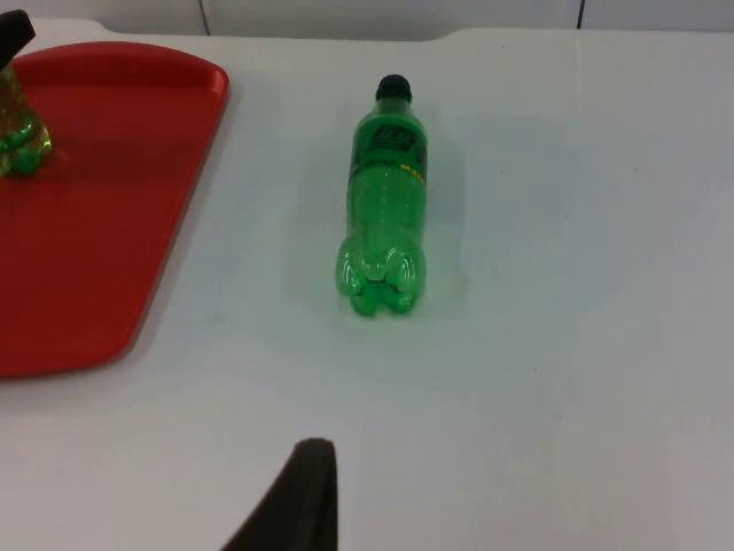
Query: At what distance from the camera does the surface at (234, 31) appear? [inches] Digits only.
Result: 30.4
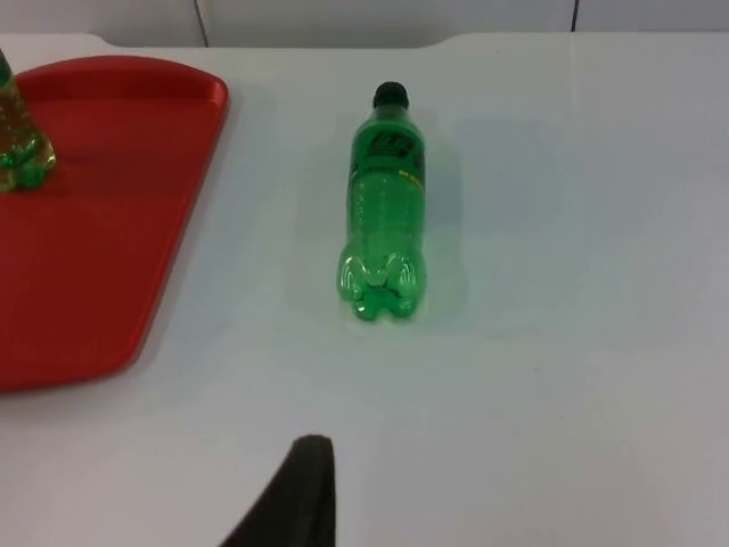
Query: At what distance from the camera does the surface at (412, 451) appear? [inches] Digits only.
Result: 16.7
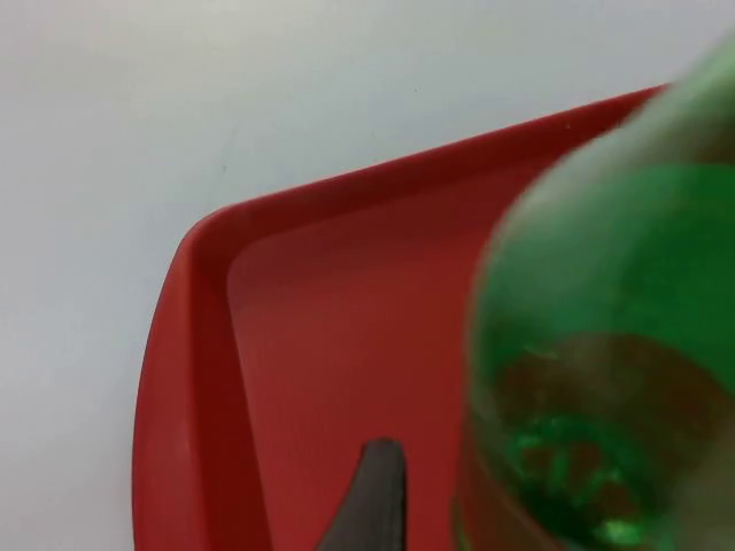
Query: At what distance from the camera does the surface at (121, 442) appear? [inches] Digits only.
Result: 10.0
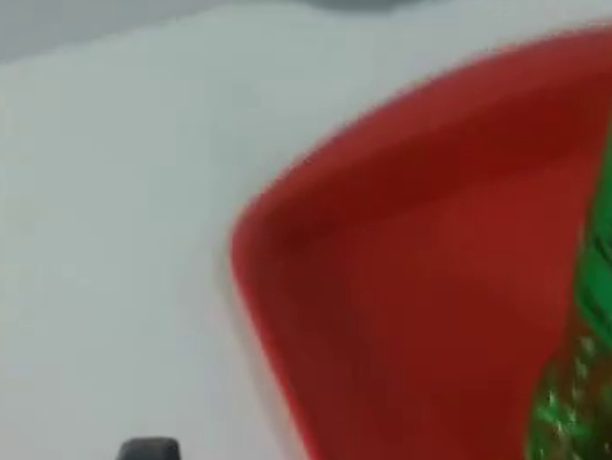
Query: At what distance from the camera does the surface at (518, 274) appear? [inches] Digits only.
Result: 14.5
